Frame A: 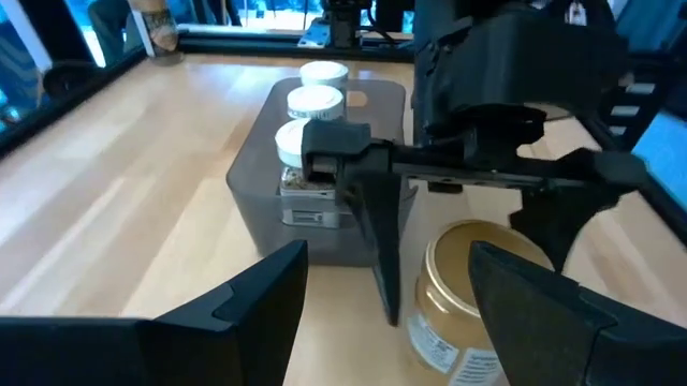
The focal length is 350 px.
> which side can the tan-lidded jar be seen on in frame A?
Right.
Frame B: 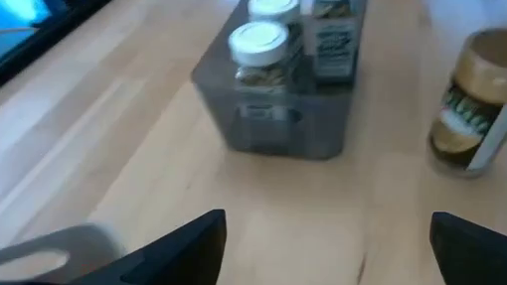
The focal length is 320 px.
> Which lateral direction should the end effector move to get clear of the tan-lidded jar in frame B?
Left.
